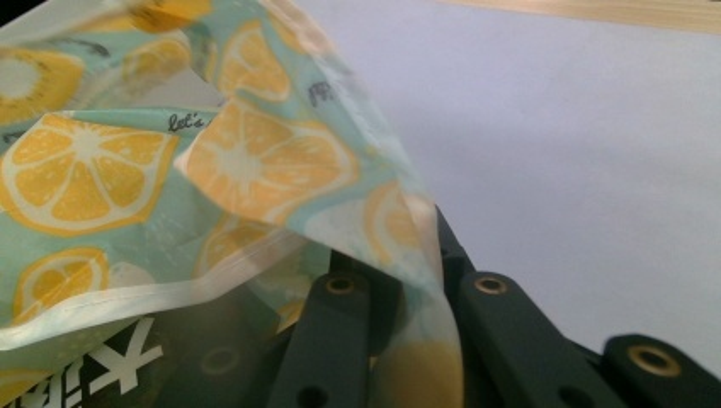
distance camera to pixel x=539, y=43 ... 242mm
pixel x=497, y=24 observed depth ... 269mm
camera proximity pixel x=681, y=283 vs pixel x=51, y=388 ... pixel x=51, y=388
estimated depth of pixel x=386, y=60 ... 285mm
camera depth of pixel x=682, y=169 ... 165mm
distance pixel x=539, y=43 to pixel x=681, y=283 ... 170mm
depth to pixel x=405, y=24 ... 307mm
